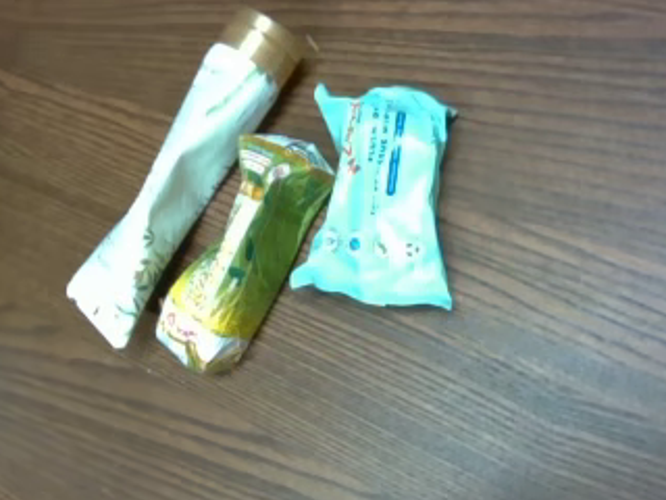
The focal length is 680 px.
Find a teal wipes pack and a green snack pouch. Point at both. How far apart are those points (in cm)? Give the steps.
Teal wipes pack: at (375, 257), depth ≈ 35.9 cm
Green snack pouch: at (227, 288), depth ≈ 37.0 cm
Offset across the image ≈ 8.0 cm
Depth offset = 37.0 - 35.9 = 1.1 cm
Total distance = sqrt(offset across the image^2 + depth offset^2) = sqrt(8.0^2 + 1.1^2) = 8.1 cm
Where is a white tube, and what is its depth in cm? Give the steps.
Location: (254, 55)
Edge pixels: (91, 323), (272, 24)
Span in pixels = sqrt((272 - 91)^2 + (323 - 24)^2) = 350 px
True span ≈ 20.7 cm
Depth = focal length * true span / span in pixels = 680 * 20.7 / 350 = 40.2 cm
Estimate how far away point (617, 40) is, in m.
0.348
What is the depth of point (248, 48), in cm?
39.5
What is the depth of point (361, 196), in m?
0.360
